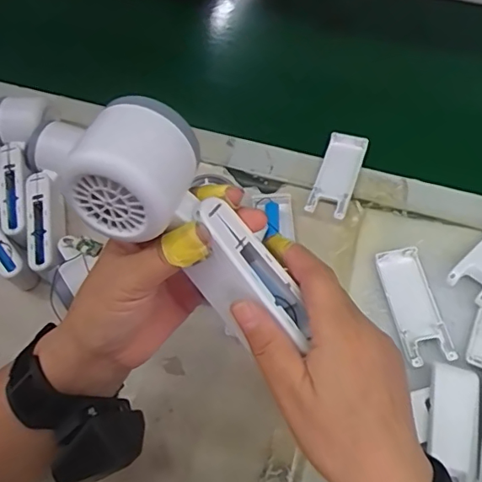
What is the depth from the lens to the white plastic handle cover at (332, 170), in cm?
52.9
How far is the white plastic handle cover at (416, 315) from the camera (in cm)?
45.3
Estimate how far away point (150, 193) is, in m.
0.25
